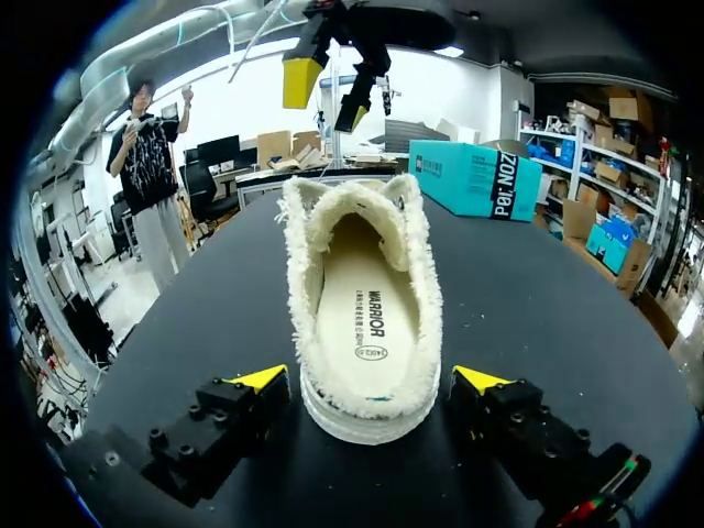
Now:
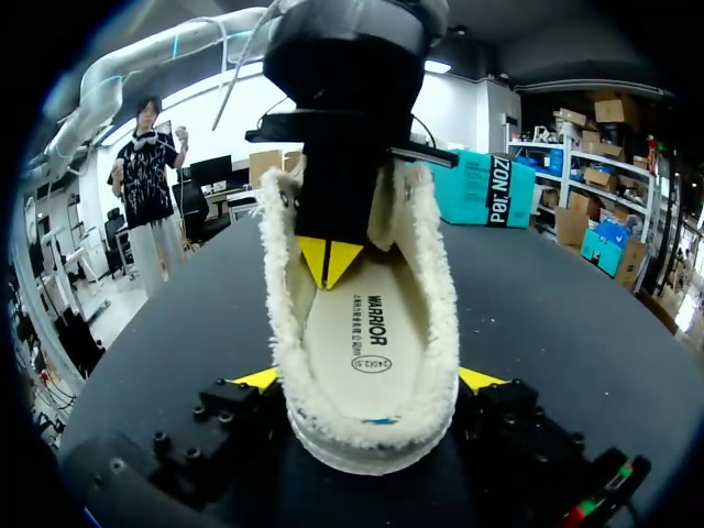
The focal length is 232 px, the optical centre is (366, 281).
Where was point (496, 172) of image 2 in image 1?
[502, 166]
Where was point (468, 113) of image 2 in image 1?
[479, 98]
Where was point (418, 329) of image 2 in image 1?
[411, 324]
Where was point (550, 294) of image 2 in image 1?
[543, 293]
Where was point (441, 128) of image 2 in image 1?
[452, 111]
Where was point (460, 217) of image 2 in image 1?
[465, 208]
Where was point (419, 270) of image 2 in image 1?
[411, 278]
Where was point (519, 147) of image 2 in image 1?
[531, 135]
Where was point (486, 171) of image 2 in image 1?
[492, 165]
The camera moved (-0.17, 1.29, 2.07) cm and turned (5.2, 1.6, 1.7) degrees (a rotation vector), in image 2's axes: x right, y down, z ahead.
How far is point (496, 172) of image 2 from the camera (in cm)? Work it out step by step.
Match in image 1: (502, 166)
Lens distortion: too large to triangulate
Depth ≈ 36.3 cm
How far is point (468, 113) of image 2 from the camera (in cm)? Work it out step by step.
Match in image 1: (479, 98)
Lens distortion: too large to triangulate
Depth ≈ 295.4 cm
